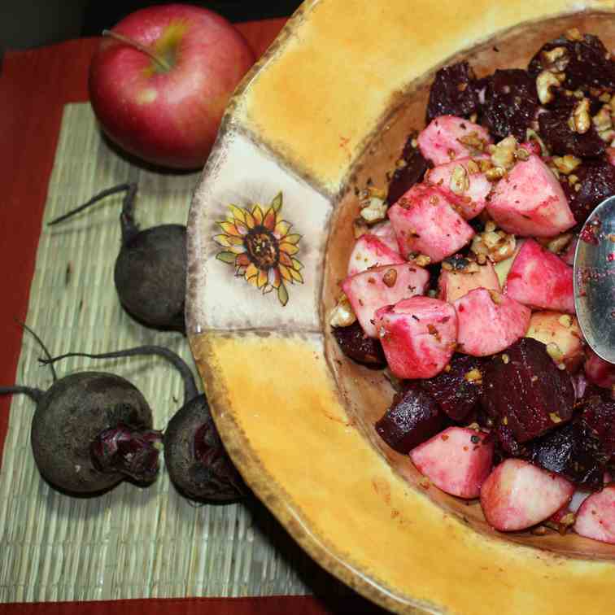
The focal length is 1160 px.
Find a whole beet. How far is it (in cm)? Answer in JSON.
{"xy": [189, 438], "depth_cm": 50.0}
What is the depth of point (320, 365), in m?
0.424
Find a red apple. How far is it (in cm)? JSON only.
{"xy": [167, 82], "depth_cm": 54.3}
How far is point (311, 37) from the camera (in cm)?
43.8
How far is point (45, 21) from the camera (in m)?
0.670
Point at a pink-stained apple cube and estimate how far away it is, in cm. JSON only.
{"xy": [522, 495], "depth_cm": 41.4}
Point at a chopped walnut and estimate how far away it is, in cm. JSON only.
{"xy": [493, 245], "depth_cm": 44.9}
